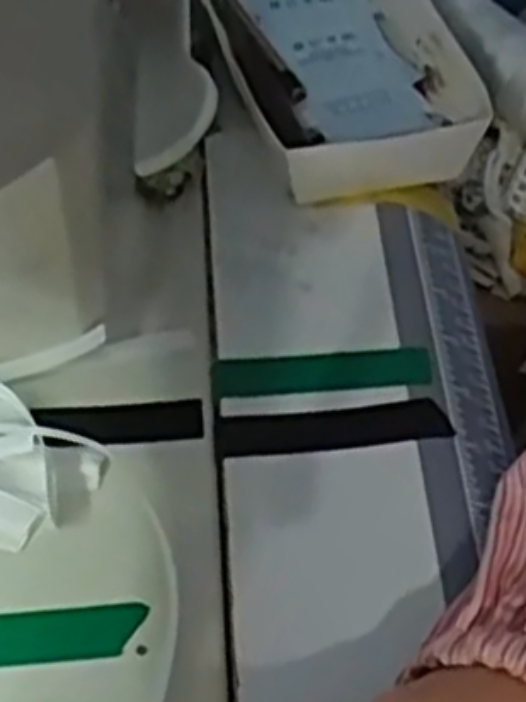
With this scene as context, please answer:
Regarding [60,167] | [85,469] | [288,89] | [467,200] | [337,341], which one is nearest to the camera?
[60,167]

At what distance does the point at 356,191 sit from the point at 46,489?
0.178m

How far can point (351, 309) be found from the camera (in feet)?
1.372

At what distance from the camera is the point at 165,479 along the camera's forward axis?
1.215 ft

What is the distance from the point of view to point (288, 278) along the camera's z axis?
432 millimetres

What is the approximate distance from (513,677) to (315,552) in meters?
0.095

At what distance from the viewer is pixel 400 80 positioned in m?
0.494

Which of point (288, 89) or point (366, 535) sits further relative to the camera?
point (288, 89)

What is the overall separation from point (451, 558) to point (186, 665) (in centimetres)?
8.9

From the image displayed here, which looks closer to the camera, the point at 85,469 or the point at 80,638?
the point at 80,638

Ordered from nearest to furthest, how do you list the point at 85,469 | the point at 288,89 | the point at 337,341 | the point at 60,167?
1. the point at 60,167
2. the point at 85,469
3. the point at 337,341
4. the point at 288,89

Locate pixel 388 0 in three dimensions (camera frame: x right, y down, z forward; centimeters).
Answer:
(5.9, -16.3, 52.7)

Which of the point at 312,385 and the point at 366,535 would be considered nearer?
the point at 366,535

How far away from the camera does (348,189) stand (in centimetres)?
45.2

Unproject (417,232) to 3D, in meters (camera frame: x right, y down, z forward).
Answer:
(0.063, -0.048, 0.456)

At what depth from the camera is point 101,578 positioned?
344mm

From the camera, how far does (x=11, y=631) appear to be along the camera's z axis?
1.093ft

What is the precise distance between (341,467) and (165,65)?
15.1 centimetres

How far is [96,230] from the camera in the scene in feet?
1.232

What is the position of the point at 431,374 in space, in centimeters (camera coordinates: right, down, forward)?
(6.0, 0.8, 39.3)

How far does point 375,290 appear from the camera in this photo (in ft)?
1.393

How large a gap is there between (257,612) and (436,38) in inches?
10.93
